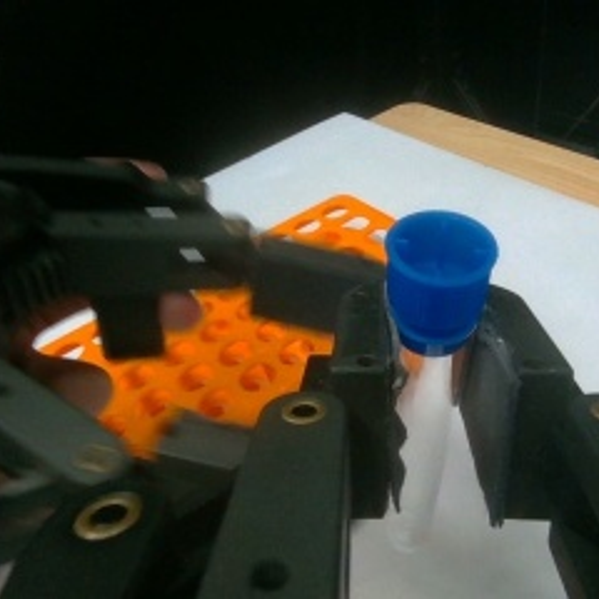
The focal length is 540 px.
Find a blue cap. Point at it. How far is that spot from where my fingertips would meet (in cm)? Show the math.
Where the fingertips would meet: pixel (416, 330), depth ~ 11.2 cm
Blue cap: pixel (443, 250), depth ~ 7.1 cm
Forward = object depth - fingertip depth = 7.1 - 11.2 = -4.1 cm
Right of the fingertips ~ 0.0 cm
Down from the fingertips ~ -1.3 cm
Total distance = sqrt(forward**2 + right**2 + down**2) = sqrt((-4.1)**2 + 0.0**2 + (-1.3)**2) = 4.3 cm
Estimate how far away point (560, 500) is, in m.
0.074
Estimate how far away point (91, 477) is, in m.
0.088
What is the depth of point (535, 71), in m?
1.439
